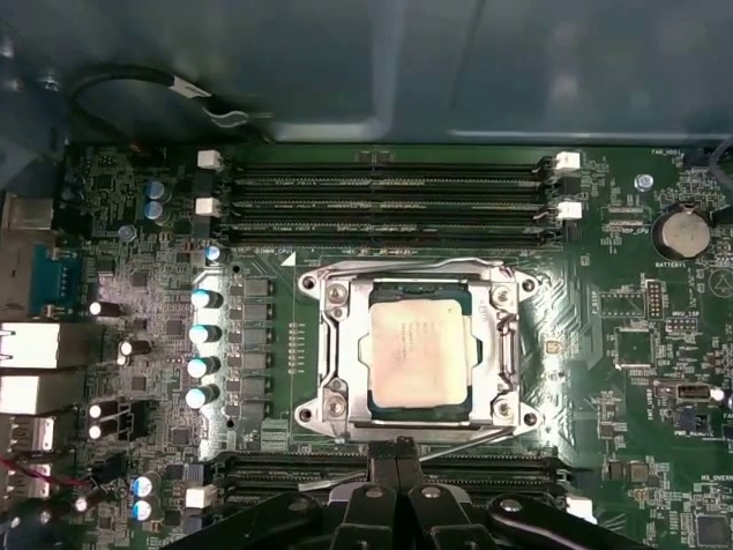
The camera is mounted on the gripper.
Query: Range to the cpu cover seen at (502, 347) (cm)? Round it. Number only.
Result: 19
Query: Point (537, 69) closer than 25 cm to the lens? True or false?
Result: true
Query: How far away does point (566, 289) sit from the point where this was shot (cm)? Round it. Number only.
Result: 20
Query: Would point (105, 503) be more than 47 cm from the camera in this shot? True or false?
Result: false
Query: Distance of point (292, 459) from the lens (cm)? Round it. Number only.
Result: 19
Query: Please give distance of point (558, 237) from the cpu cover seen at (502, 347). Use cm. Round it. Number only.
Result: 5
